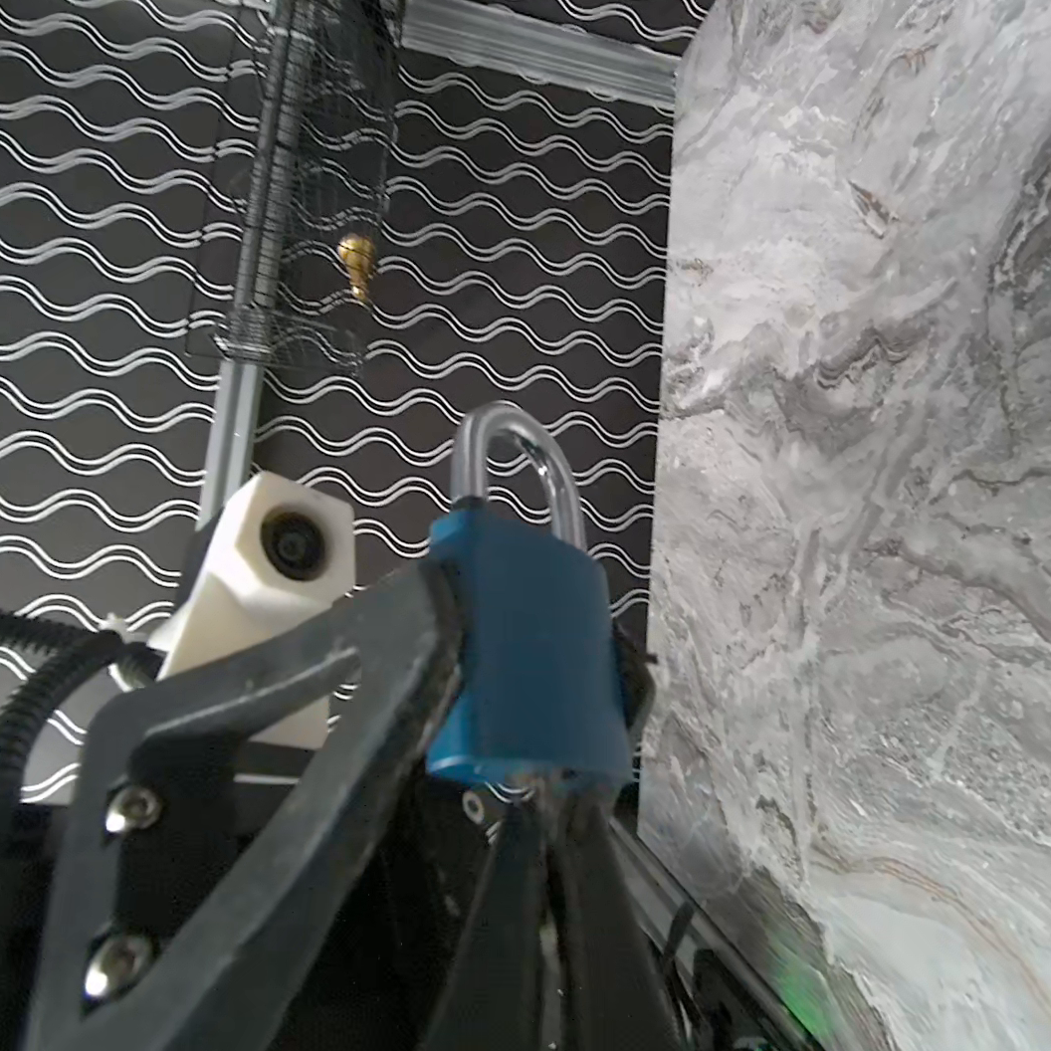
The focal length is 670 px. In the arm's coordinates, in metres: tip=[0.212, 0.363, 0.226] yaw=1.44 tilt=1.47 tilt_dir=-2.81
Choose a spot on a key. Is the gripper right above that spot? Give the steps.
Key: at (540, 783)
Going straight down, the gripper lands at: (543, 836)
Offset right in the picture ≈ 0.005 m
Offset up in the picture ≈ 0.006 m
Picture right, in the arm's axes = (cos(yaw), sin(yaw)) = (cos(1.44), sin(1.44)) = (0.130, 0.991)
Picture up, in the arm's axes = (-sin(yaw), cos(yaw)) = (-0.991, 0.130)
Move = offset right * picture right + offset up * picture up = 0.005 * (0.130, 0.991) + 0.006 * (-0.991, 0.130) = (-0.005, 0.006) m
Goal = tip + move = (0.212, 0.363) + (-0.005, 0.006) = (0.207, 0.369) m
Distance to move = sqrt((-0.005)^2 + 0.006^2) = 0.008 m
Lined up (within 0.02 m)? 0.008 < 0.02, so yes
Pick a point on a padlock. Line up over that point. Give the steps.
Padlock: at (527, 662)
Going straight down, the gripper lands at: (543, 836)
Offset right in the picture ≈ 0.011 m, after correcting for the viewing angle (in raw pixels, the point is left of the landing spot)
Offset up in the picture ≈ 0.020 m
Picture right, in the arm's axes = (cos(yaw), sin(yaw)) = (cos(1.44), sin(1.44)) = (0.130, 0.991)
Picture up, in the arm's axes = (-sin(yaw), cos(yaw)) = (-0.991, 0.130)
Move = offset right * picture right + offset up * picture up = 0.011 * (0.130, 0.991) + 0.020 * (-0.991, 0.130) = (-0.018, 0.014) m
Goal = tip + move = (0.212, 0.363) + (-0.018, 0.014) = (0.194, 0.377) m
Distance to move = sqrt((-0.018)^2 + 0.014^2) = 0.023 m
Lined up already (within 0.02 m)? 0.023 >= 0.02, so no
